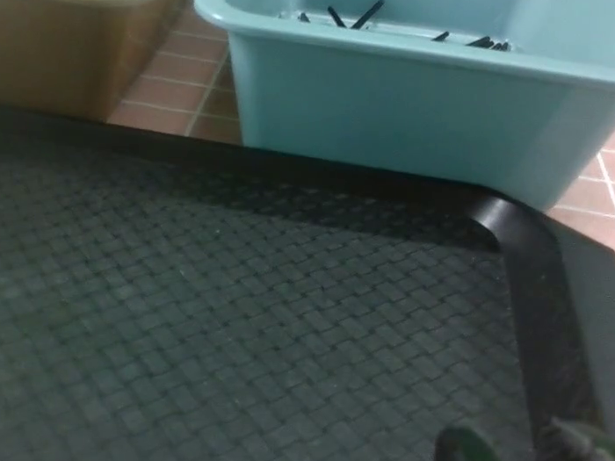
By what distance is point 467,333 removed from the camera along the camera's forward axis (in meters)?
0.35

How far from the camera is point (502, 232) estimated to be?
16.24 inches

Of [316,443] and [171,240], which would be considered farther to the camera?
[171,240]

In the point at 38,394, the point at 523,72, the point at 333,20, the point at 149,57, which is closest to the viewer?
the point at 38,394

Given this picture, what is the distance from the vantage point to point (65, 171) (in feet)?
1.34

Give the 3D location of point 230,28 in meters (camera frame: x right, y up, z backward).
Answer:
(-0.036, 0.093, -0.372)

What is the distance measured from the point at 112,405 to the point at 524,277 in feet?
0.66

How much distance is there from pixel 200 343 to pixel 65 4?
0.18 meters

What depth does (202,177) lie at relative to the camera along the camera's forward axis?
1.382ft

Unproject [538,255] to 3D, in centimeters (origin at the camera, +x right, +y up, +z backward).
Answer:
(10.6, -1.2, -38.2)

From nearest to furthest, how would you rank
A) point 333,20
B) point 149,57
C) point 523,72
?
point 523,72 < point 149,57 < point 333,20

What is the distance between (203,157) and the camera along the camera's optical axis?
0.42 metres

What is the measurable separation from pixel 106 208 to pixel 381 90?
14.4 cm

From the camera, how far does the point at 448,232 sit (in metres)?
0.41

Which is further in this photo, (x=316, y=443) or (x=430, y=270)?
(x=430, y=270)

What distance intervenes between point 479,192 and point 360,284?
0.10 meters

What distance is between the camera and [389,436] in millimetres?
294

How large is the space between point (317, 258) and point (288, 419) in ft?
0.34

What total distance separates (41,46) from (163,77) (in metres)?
0.12

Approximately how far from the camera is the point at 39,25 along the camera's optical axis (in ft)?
1.30

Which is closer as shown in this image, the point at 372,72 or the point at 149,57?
the point at 372,72

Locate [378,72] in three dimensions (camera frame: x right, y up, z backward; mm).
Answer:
(32, 73, -381)

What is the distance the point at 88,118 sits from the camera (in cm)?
43.1
